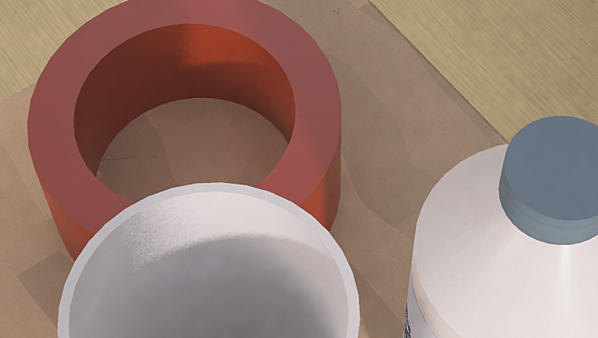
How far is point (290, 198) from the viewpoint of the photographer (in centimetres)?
43.9

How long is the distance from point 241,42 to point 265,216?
11.2 centimetres

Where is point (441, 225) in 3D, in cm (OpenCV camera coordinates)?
(3.8, 1.5, 36.2)

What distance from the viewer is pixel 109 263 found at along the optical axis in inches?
14.98

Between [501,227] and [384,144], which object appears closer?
[501,227]

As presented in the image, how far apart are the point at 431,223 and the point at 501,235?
2.8 cm

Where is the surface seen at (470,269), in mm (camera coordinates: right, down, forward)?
(45, 26, 350)

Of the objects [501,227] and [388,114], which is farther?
[388,114]

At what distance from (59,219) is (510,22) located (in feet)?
3.00

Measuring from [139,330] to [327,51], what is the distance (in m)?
0.16

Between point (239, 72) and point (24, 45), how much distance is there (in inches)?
33.41

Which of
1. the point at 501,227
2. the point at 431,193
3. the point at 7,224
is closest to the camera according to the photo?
the point at 501,227

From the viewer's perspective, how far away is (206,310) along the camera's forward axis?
42.9cm

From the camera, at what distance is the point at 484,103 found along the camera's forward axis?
4.130 feet

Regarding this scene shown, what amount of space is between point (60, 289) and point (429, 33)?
0.87m

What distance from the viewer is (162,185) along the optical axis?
498 millimetres

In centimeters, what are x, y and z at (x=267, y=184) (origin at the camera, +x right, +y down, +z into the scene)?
(-1.0, 0.5, 44.2)

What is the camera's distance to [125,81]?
49.1 centimetres

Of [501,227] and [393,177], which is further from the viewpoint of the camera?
[393,177]

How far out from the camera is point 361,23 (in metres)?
0.53

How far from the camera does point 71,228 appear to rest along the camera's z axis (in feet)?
1.47

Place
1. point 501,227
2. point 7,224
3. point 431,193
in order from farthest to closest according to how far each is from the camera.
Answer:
point 7,224 → point 431,193 → point 501,227

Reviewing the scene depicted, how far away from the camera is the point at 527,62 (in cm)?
128.1
